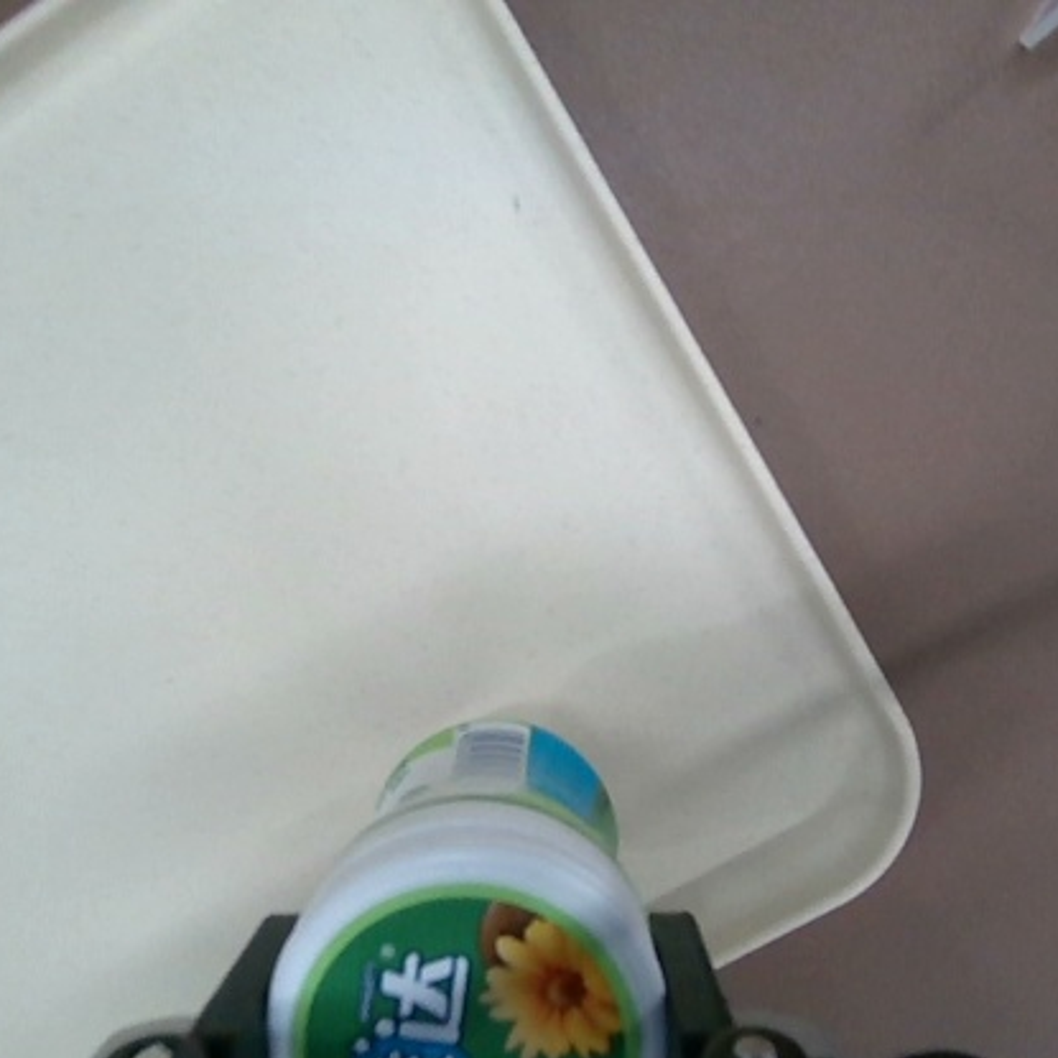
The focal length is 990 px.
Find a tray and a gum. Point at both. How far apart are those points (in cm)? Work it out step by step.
Tray: pixel (182, 513), depth ≈ 23.7 cm
Gum: pixel (472, 1023), depth ≈ 13.1 cm
Difference in the image plane ≈ 11.1 cm
Depth difference = 23.7 - 13.1 = 10.6 cm
Total distance = √(difference in the image plane² + depth difference²) = √(11.1² + 10.6²) = 15.3 cm
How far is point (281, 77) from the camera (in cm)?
22.0
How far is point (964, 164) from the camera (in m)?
0.218
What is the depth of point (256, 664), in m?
0.243
